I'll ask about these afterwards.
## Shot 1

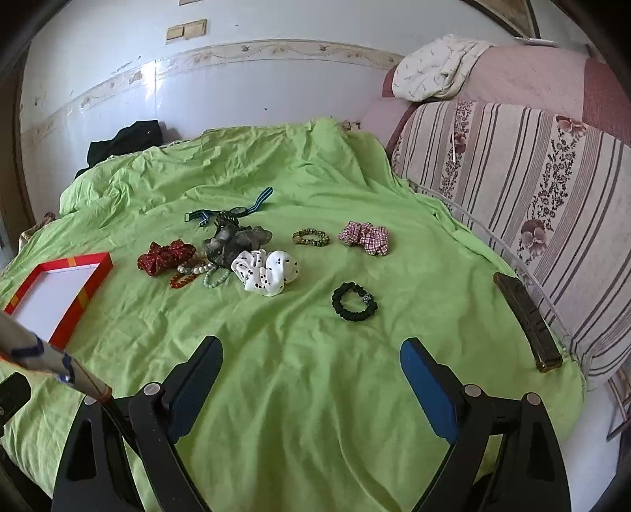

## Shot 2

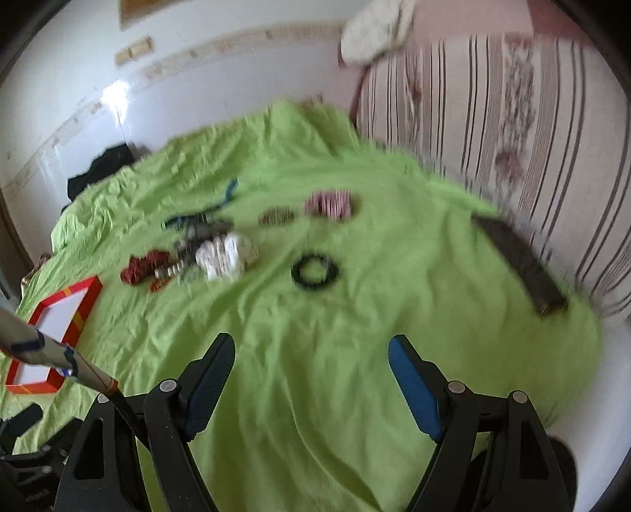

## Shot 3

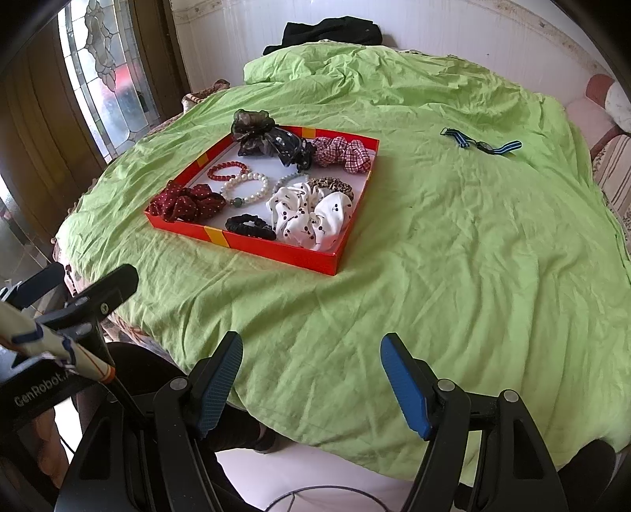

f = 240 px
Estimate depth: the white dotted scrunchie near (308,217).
21.6 cm
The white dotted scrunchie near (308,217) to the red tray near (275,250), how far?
4.2 cm
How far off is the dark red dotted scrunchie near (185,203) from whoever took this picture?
22.9 cm
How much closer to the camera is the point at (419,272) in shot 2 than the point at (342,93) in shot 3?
29.1 cm
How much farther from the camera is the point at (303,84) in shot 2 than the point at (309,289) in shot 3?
53.8 cm
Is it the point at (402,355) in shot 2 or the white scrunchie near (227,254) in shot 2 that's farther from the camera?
the white scrunchie near (227,254) in shot 2
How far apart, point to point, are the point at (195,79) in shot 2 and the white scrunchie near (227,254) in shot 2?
85.3 cm
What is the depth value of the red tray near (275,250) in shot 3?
22.1 cm
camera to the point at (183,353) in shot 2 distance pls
20.6 cm
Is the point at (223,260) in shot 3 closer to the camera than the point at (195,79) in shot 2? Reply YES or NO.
YES
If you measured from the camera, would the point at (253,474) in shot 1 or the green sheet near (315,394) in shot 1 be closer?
the point at (253,474) in shot 1
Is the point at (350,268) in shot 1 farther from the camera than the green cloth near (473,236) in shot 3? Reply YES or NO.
YES
